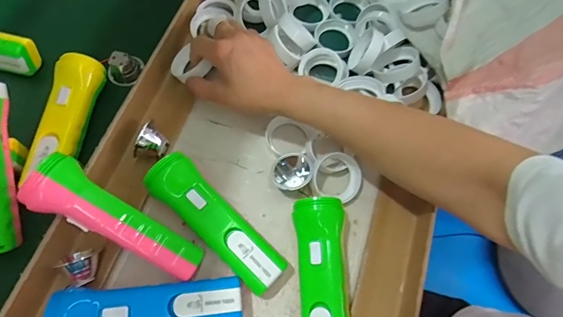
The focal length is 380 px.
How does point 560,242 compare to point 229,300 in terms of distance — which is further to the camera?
point 229,300

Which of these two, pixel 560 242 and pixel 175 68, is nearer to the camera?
pixel 560 242

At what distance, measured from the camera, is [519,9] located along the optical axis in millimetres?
405

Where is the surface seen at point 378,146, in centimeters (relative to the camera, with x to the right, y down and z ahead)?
(8.4, -1.1, 32.8)

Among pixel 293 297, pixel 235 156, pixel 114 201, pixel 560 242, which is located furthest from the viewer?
pixel 235 156

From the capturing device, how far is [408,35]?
45.6 centimetres

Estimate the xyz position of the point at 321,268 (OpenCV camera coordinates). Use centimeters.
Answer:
(3.6, 10.0, 34.3)

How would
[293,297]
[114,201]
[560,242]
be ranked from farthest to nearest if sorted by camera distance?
[293,297]
[114,201]
[560,242]

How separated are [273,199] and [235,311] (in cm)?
12.0

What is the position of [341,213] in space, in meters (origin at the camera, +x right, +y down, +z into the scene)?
(0.057, 0.053, 0.363)

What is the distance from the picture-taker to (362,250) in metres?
0.390

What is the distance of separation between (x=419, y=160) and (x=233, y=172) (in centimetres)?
19.7

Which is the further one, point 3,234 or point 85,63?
point 85,63

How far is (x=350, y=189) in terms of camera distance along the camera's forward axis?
0.411m

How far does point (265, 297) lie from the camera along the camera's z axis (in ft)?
1.214

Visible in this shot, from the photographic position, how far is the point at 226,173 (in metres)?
0.415

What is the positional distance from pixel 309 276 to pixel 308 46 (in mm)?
271

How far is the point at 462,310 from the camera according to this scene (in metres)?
0.463

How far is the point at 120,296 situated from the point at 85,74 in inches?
9.84

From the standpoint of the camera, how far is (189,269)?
1.113ft

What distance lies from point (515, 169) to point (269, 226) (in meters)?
0.227

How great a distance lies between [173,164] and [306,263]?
0.160m

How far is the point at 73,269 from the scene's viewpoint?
0.340 metres
